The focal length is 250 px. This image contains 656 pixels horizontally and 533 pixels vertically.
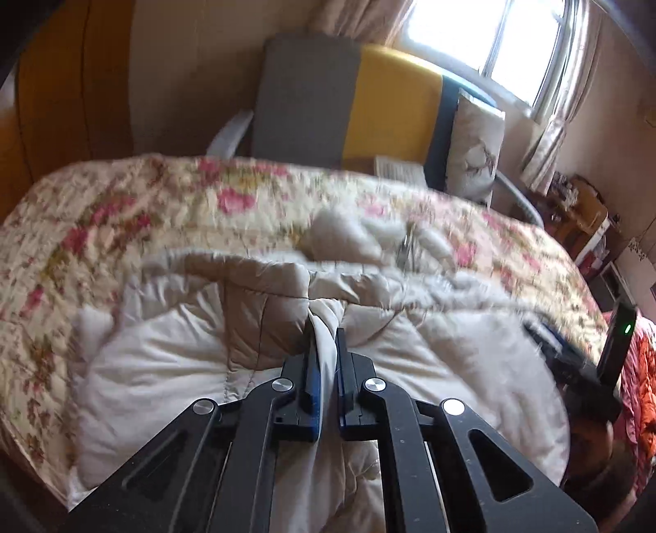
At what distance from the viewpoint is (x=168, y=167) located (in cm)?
37.6

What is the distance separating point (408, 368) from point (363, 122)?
3.300 feet

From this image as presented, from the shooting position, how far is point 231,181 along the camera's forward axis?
37.8cm

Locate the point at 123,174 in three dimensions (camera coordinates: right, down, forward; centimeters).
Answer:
(-41.2, -19.5, 35.4)

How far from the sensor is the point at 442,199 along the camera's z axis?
1.600 feet

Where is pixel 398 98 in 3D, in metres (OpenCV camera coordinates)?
(0.289, -0.714, 0.842)

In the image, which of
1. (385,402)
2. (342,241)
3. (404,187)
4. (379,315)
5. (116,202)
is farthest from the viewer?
(404,187)

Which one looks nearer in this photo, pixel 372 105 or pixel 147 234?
pixel 147 234

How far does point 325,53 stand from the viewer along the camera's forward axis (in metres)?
0.721

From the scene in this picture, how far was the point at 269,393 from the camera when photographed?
0.242 ft

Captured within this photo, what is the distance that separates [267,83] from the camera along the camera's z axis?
0.772 meters

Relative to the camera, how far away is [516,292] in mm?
356

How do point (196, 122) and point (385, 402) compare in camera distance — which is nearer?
point (385, 402)

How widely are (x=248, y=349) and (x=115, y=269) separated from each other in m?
0.227

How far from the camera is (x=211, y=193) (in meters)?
0.346

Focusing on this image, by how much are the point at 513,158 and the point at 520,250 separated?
53.76 inches

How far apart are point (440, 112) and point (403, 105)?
0.182m
